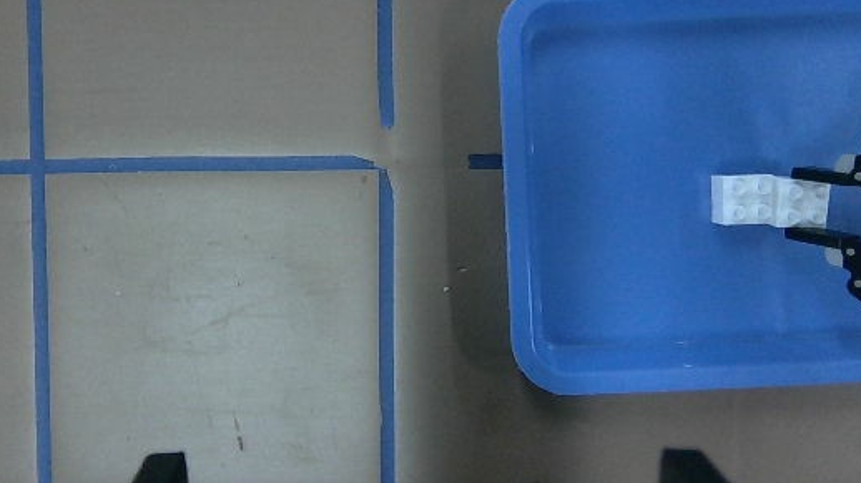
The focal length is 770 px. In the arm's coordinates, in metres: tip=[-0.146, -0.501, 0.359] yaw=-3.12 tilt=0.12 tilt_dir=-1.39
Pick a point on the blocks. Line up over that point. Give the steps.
Blocks: at (747, 203)
Where the gripper would land: (402, 266)
Error right in the image ≈ 0.225 m
Error up in the image ≈ 0.039 m
Image right, in the arm's axes = (cos(yaw), sin(yaw)) = (cos(-3.12), sin(-3.12)) = (-1.000, -0.022)
Image up, in the arm's axes = (-sin(yaw), cos(yaw)) = (0.022, -1.000)
Move = error right × image right + error up × image up = 0.225 × (-1.000, -0.022) + 0.039 × (0.022, -1.000) = (-0.224, -0.044) m
Target = tip + move = (-0.146, -0.501) + (-0.224, -0.044) = (-0.370, -0.545) m
Distance to move = √((-0.224)² + (-0.044)²) = 0.228 m
Already lined up (within 0.02 m)? 0.228 ≥ 0.02, so no
